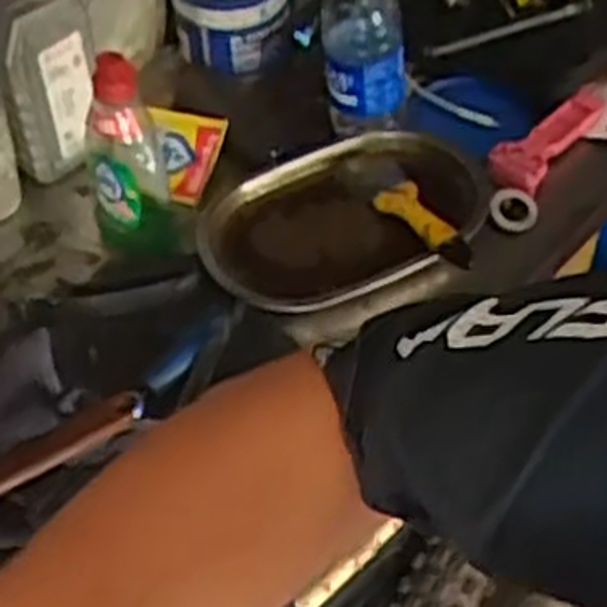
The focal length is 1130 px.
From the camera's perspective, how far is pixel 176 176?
921 millimetres

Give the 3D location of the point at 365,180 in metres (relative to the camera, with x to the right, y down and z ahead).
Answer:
(0.050, -0.099, 0.910)

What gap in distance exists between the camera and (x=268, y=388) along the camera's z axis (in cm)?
40.7

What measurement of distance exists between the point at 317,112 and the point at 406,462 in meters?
0.66

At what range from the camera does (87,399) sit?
29.57 inches

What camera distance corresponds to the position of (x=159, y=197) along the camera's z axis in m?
0.91

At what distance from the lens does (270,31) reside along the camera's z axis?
982 millimetres

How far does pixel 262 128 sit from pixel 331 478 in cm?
61.1

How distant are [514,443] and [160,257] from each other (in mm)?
556

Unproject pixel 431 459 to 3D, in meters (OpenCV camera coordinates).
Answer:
(0.041, 0.050, 0.363)

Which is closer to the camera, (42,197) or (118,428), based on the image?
(118,428)

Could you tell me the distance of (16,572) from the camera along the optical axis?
13.21 inches

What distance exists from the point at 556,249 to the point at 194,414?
489mm

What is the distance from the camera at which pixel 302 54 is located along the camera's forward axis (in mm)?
1029

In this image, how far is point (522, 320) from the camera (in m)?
0.38

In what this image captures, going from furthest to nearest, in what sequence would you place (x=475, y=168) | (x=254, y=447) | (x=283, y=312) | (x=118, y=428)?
1. (x=475, y=168)
2. (x=283, y=312)
3. (x=118, y=428)
4. (x=254, y=447)

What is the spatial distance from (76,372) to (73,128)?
22.1 centimetres

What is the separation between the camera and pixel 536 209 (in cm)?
87.2

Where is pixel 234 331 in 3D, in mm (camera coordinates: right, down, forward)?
(-49, 20, 804)

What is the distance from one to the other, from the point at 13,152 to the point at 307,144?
0.24 meters

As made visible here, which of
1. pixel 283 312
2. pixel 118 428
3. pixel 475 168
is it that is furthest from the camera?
pixel 475 168

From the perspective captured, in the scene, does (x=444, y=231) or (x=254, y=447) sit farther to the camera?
(x=444, y=231)
